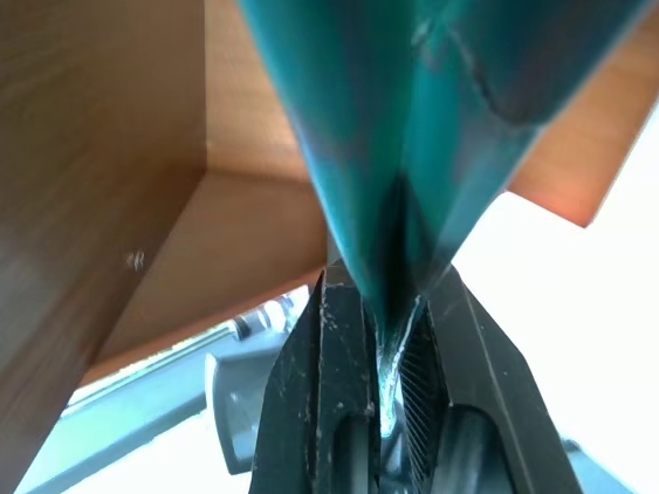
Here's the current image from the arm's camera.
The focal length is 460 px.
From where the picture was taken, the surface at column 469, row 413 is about 6.2 cm away.
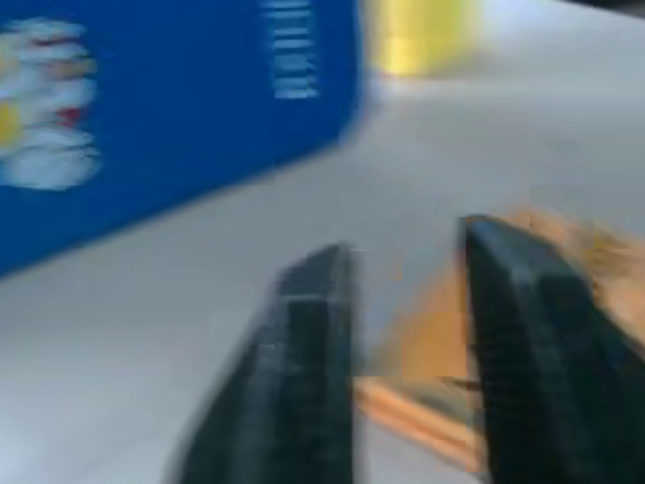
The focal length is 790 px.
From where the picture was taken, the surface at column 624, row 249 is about 35.3 cm away.
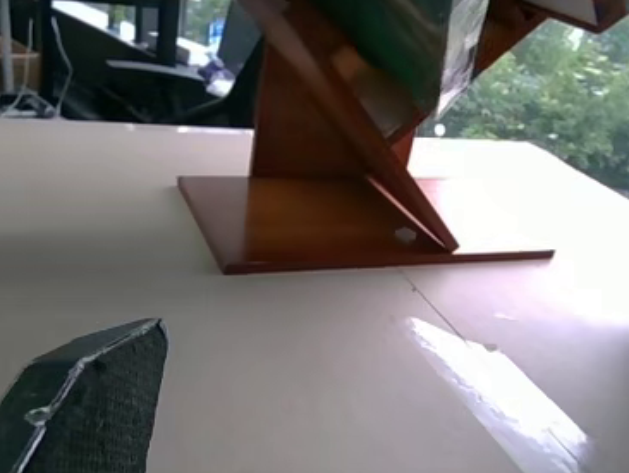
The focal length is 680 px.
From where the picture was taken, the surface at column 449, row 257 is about 51.6 cm away.
